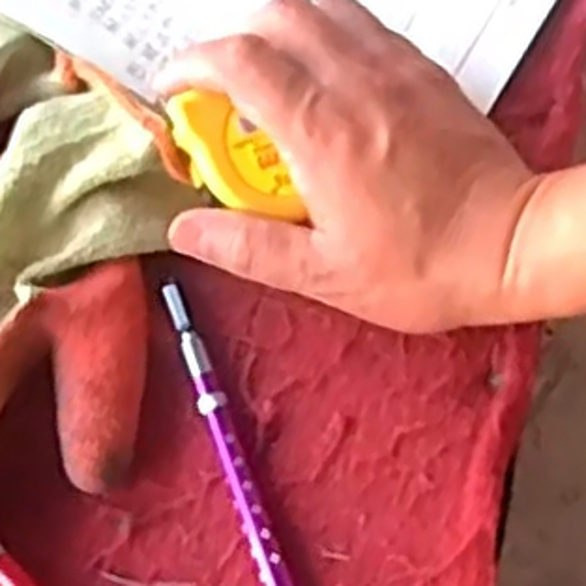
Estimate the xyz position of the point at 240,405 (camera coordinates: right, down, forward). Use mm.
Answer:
(-22, 47, 486)

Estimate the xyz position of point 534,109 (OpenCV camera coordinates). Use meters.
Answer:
(0.110, -0.082, 0.548)

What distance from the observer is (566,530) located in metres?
1.313

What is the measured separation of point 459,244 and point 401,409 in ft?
0.247

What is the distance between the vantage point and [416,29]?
22.08 inches

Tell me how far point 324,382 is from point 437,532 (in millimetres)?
79

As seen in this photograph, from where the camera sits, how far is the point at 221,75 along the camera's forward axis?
476 millimetres

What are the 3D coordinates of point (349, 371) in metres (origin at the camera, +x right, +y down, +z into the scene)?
(0.024, 0.034, 0.498)

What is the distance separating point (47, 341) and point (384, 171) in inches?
5.88

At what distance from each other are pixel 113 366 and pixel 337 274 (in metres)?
0.098

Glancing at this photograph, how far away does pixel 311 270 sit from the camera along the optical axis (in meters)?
0.472

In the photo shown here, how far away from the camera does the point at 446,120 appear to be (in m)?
0.476

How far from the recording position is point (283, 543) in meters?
0.464

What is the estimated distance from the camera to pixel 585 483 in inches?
52.31

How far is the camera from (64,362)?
1.562ft

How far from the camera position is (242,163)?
493 millimetres

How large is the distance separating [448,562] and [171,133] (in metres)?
0.207
